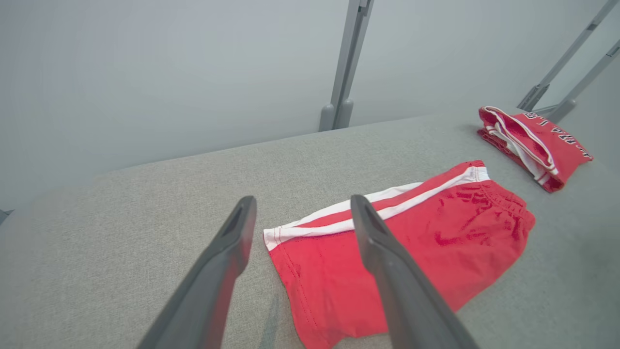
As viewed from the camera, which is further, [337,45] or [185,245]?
[337,45]

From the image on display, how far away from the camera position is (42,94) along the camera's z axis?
1.349 feet

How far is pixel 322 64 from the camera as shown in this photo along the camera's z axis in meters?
0.604

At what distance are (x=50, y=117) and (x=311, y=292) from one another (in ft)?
1.952

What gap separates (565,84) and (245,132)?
1.377 m

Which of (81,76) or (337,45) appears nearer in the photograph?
(81,76)

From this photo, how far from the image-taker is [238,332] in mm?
228

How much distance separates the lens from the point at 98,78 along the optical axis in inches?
17.07

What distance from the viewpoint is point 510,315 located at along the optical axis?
0.256 metres

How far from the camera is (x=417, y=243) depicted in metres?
0.281

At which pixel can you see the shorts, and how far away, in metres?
(426, 232), 0.289 metres

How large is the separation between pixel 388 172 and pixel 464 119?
0.282m

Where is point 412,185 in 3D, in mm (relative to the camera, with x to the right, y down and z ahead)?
(152, 23, 352)

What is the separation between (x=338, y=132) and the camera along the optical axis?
461 mm

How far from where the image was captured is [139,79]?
0.465 metres

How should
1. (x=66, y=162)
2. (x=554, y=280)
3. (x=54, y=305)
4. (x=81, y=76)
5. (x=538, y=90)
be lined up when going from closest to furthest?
(x=54, y=305) → (x=554, y=280) → (x=81, y=76) → (x=66, y=162) → (x=538, y=90)

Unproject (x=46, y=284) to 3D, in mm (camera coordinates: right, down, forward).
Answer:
(-291, 127, 248)

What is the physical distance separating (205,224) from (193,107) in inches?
14.07
